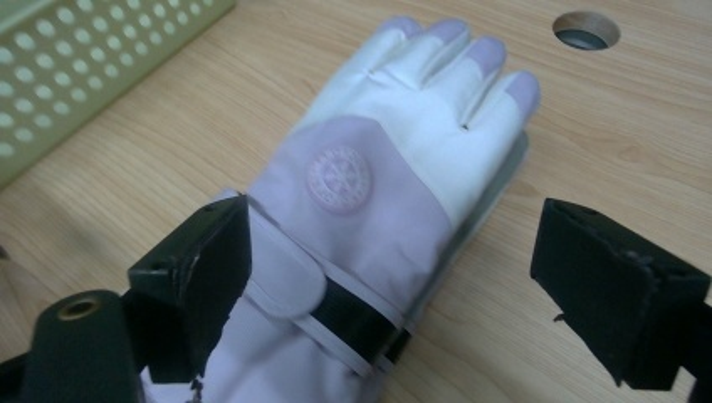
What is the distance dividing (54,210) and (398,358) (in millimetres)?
247

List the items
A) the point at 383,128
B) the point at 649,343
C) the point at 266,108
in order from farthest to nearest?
1. the point at 266,108
2. the point at 383,128
3. the point at 649,343

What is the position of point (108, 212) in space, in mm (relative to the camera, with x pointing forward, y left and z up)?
(244, 166, -8)

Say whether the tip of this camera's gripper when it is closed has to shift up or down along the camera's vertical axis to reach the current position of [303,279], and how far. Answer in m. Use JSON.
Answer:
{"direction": "down", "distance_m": 0.024}

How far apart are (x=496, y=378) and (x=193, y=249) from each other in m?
0.166

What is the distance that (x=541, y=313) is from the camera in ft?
0.620

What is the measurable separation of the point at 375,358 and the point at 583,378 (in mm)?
109

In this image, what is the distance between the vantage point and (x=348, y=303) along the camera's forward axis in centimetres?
14.1

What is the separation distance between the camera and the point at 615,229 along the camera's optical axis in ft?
0.241

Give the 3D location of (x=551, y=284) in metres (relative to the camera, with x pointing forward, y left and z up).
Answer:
(0.087, -0.047, -0.020)

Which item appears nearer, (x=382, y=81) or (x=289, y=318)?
(x=289, y=318)

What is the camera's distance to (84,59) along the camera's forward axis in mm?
262

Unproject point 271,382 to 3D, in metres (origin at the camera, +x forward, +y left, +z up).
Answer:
(0.136, 0.031, -0.068)

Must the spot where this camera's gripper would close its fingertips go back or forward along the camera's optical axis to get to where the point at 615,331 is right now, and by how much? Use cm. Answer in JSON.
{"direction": "back", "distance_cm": 4.4}

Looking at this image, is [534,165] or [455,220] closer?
[455,220]

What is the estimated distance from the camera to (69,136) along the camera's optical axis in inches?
11.00

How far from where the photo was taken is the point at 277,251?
15.1 cm

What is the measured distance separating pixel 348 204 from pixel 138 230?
160 mm

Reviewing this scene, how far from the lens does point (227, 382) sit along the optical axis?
0.140m

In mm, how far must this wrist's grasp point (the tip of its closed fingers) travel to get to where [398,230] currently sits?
43

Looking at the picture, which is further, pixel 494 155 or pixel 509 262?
pixel 509 262

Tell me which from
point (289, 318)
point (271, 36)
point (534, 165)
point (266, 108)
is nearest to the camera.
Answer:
point (289, 318)

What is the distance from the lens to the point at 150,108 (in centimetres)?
28.9

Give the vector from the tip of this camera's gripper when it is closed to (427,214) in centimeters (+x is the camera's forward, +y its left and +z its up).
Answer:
(4.3, -2.2, 0.1)

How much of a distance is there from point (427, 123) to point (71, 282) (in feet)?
0.754

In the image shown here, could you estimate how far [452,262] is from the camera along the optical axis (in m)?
0.206

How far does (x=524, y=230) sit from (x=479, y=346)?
7.2 cm
